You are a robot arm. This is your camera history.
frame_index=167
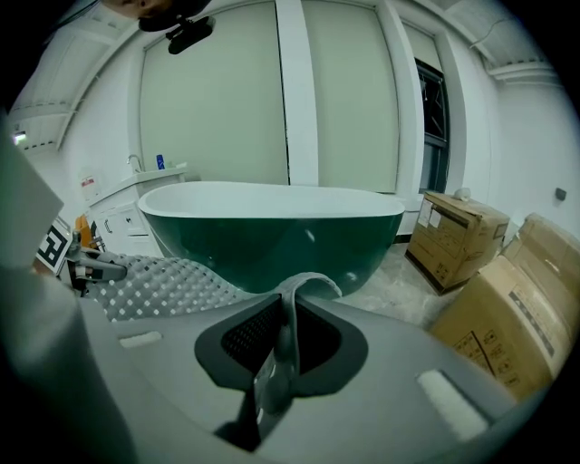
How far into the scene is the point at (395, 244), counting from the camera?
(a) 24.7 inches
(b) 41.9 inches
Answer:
b
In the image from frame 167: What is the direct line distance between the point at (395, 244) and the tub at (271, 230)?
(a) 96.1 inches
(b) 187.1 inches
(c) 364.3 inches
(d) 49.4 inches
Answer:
d
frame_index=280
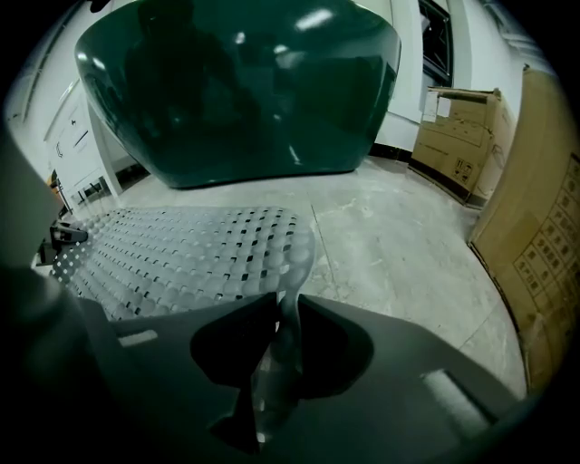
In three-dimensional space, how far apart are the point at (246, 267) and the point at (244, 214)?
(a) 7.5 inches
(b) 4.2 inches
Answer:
b
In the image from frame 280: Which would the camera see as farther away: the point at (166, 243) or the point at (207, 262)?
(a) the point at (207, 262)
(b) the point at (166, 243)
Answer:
b
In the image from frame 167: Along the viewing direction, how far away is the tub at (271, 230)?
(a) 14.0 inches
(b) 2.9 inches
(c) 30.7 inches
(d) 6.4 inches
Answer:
a
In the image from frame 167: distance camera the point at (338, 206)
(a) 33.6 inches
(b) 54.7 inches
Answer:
a
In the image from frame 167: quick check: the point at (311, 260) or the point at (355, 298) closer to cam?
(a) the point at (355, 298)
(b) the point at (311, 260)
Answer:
b
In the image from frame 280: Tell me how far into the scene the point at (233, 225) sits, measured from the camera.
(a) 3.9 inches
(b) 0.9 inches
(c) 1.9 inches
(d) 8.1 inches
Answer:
d
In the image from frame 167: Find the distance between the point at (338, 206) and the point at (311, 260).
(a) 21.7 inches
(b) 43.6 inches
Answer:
a
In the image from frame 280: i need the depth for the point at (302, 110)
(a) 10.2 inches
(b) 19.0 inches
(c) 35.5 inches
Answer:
a
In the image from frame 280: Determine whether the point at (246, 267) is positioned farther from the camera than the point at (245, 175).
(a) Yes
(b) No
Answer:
b
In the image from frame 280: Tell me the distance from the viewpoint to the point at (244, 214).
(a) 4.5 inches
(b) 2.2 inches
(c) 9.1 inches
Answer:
c
